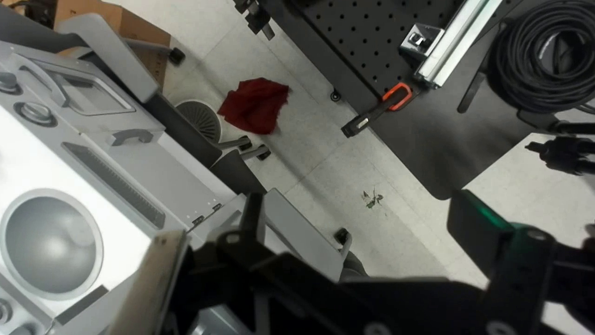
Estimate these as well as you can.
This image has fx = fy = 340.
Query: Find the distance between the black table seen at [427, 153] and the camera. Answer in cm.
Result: 54.0 centimetres.
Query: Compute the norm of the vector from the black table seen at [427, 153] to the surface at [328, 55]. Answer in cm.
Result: 22.1 centimetres.
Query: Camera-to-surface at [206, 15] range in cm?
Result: 132.8 centimetres.
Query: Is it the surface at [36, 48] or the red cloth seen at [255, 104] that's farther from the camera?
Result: The red cloth seen at [255, 104].
